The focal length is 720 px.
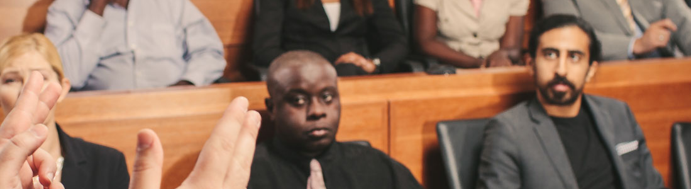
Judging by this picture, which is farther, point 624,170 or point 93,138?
point 624,170

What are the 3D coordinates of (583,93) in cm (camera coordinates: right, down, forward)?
(74, 0, 237)

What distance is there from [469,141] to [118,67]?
4.42 feet

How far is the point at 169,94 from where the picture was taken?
199cm

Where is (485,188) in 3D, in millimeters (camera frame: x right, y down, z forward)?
(376, 255, 2031)

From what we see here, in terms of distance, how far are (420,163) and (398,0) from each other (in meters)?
1.24

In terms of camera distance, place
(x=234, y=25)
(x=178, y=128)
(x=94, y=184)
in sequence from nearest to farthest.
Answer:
(x=94, y=184) → (x=178, y=128) → (x=234, y=25)

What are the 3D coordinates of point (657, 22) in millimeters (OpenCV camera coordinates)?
(1231, -284, 3064)

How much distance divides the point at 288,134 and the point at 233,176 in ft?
4.11

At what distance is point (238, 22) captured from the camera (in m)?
3.45

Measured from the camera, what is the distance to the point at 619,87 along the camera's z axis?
2.54 m

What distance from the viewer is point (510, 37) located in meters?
3.39

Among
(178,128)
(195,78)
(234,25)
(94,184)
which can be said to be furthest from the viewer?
(234,25)

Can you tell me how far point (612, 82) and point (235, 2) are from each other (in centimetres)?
172

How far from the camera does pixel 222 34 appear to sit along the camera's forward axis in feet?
11.2

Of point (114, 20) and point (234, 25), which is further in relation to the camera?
point (234, 25)

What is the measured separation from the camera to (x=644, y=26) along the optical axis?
136 inches

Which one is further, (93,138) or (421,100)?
(421,100)

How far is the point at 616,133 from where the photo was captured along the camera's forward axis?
2.28 metres

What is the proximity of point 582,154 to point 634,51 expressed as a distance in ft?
3.64

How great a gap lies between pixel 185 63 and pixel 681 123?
1736 millimetres

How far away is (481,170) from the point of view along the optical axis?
2.07 meters

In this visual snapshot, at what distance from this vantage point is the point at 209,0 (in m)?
3.38
